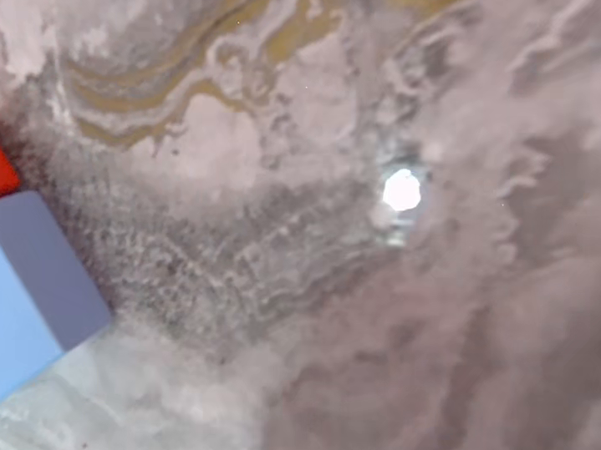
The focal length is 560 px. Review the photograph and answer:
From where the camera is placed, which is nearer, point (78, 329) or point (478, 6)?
point (478, 6)

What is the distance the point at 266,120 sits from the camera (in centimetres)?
8.8

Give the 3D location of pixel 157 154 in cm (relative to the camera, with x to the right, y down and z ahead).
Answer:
(-2.5, -1.2, 9.5)

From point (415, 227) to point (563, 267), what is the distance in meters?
0.020

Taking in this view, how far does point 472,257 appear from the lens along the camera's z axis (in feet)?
0.274

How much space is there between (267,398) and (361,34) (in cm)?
5.9

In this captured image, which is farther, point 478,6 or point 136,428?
point 136,428

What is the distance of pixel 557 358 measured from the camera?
8.3 cm

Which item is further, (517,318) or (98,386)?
(98,386)

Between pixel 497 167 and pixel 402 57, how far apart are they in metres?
0.019

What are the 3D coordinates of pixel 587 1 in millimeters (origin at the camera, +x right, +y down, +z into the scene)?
(34, -25, 72)

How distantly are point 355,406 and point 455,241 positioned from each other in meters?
0.031

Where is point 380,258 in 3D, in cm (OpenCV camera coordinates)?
(1.2, 0.5, 8.8)

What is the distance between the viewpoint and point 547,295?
82mm

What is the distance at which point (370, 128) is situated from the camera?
83mm

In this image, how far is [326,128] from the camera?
0.085 meters

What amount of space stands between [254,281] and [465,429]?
0.039m

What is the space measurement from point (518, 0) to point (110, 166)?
6.9 cm

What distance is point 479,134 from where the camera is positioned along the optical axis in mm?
79

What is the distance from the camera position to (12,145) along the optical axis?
10.5 cm

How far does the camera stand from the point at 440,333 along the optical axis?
0.088 metres
